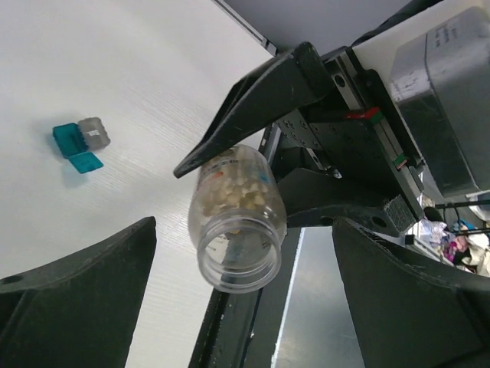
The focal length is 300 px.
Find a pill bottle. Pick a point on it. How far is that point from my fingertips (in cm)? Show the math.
Where the fingertips would meet: at (243, 222), depth ≈ 14.9 cm
Pill bottle: at (237, 211), depth ≈ 13.4 cm
Ahead = object depth - fingertip depth = 13.4 - 14.9 = -1.5 cm
Right of the fingertips ≈ -0.3 cm
Down from the fingertips ≈ -0.7 cm
Distance = sqrt(ahead^2 + right^2 + down^2) = sqrt((-1.5)^2 + (-0.3)^2 + (-0.7)^2) = 1.7 cm
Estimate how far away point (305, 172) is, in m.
0.212
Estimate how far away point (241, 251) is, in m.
0.131
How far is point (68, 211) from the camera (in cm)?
36.8
